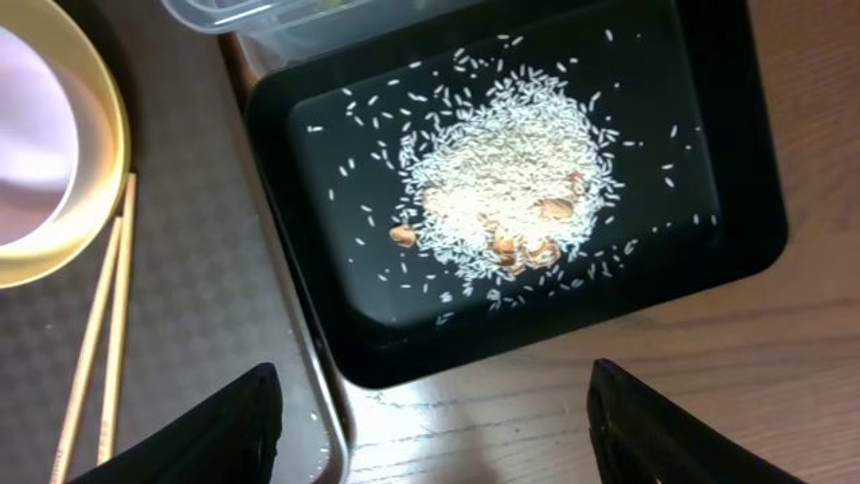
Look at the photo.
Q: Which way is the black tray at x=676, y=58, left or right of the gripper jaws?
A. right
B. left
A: A
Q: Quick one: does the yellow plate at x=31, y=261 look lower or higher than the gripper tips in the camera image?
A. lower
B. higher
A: B
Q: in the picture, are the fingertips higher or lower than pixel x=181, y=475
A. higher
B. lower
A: A
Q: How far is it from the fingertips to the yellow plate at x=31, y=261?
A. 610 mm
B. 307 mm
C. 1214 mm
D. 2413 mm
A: B
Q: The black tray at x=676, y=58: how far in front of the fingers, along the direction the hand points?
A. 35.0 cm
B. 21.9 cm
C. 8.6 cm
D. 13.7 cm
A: B
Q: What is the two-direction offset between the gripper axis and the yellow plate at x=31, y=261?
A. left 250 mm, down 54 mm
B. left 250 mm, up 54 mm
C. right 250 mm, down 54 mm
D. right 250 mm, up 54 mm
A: A
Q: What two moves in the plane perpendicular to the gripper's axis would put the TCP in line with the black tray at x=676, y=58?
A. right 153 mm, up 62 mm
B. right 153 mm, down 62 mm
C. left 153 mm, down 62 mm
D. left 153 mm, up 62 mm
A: A
